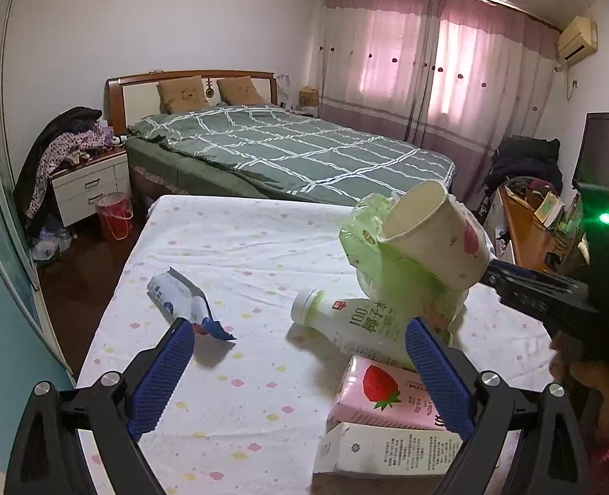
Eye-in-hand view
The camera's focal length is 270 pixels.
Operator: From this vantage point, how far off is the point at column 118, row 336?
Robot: Approximately 22.0 centimeters
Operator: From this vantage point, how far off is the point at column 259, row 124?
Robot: Approximately 203.1 centimeters
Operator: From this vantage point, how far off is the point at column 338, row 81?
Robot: Approximately 295.5 centimeters
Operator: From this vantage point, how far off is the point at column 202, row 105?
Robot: Approximately 199.1 centimeters
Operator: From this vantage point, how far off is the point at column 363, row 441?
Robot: Approximately 12.1 centimeters
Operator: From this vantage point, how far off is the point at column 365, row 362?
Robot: Approximately 20.2 centimeters
